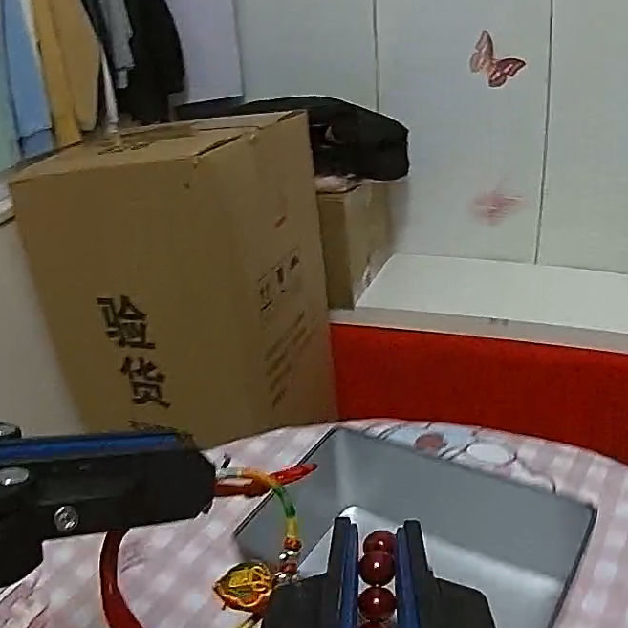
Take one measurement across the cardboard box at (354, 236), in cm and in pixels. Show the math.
Real size ≈ 25.5 cm
Edges: (354, 183), (354, 305)
Apparent size = 305 − 183 = 122 px
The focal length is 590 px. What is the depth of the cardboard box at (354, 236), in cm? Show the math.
Depth = focal length × real size ÷ apparent size = 590 × 25.5 ÷ 122 = 123.3 cm
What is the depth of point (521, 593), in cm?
29.1
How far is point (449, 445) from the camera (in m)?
0.388
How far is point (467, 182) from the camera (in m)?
1.317
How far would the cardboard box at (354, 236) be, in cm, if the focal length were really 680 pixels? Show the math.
Depth = focal length × real size ÷ apparent size = 680 × 25.5 ÷ 122 = 142.1 cm
